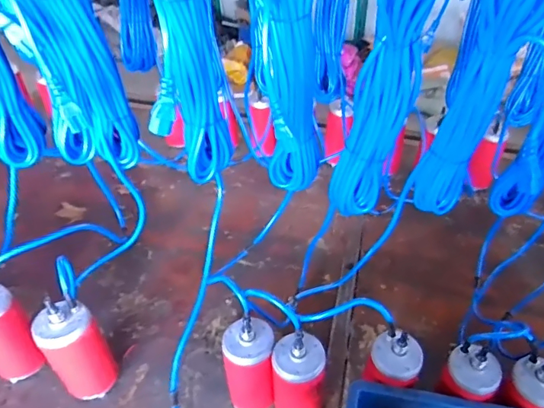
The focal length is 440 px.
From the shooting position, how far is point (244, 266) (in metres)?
0.967

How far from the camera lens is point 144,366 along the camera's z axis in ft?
2.603

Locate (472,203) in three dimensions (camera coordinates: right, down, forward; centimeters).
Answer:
(51.3, -0.1, 107.1)

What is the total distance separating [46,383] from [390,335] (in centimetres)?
57.4

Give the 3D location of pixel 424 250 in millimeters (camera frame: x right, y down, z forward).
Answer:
(372, 112, 1028)

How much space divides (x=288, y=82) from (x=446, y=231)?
67.5cm

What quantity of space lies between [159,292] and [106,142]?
0.369m

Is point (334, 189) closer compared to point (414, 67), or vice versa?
point (414, 67)

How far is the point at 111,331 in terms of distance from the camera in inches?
33.53

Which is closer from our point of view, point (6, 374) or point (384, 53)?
point (384, 53)

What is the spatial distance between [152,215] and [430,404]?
0.772 meters

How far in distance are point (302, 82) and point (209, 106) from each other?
0.132m

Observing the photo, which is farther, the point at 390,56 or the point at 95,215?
the point at 95,215

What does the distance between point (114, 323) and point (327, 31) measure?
26.37 inches

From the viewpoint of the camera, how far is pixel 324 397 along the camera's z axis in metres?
0.711

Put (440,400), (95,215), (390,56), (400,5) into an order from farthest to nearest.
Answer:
(95,215) → (440,400) → (390,56) → (400,5)

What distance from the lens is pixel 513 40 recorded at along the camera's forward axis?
429 millimetres

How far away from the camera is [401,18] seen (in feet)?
1.439

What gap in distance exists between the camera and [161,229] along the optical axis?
1092 millimetres

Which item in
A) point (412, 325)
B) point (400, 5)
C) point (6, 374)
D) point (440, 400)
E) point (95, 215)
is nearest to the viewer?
point (400, 5)

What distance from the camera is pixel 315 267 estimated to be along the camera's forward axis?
937 mm

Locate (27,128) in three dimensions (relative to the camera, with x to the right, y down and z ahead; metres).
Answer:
(-0.360, -0.111, 0.722)

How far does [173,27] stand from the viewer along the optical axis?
53.0 centimetres
